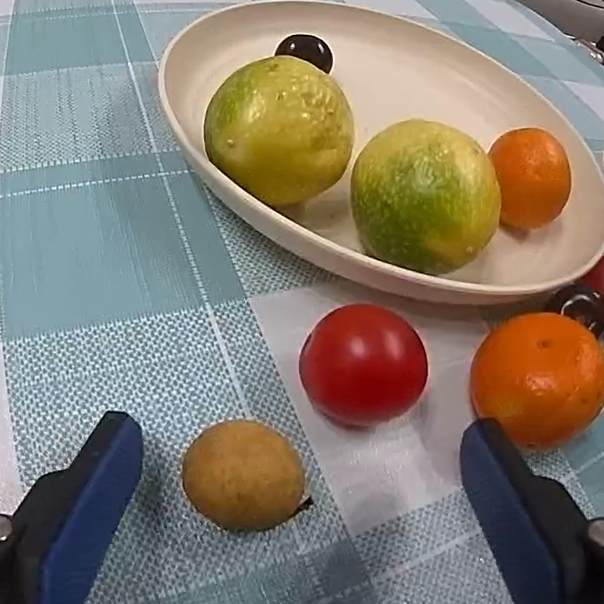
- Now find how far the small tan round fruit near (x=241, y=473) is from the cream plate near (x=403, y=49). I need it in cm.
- 24.9 cm
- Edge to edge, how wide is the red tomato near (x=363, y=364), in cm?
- 3.2 cm
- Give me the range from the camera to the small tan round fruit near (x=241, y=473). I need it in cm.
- 10.3 cm
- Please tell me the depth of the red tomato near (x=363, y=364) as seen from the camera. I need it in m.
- 0.122 m
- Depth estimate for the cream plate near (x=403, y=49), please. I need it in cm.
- 27.4 cm
